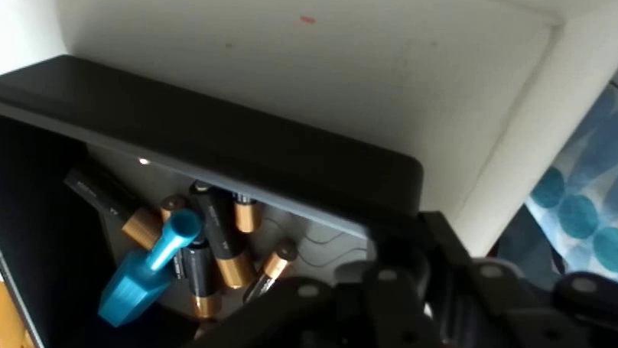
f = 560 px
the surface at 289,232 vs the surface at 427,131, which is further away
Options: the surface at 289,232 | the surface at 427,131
the surface at 289,232

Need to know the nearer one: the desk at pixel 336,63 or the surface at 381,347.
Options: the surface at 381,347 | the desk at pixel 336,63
the surface at 381,347

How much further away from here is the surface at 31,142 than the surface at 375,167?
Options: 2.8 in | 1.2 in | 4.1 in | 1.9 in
1.2 in

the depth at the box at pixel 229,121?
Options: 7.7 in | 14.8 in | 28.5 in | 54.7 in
7.7 in

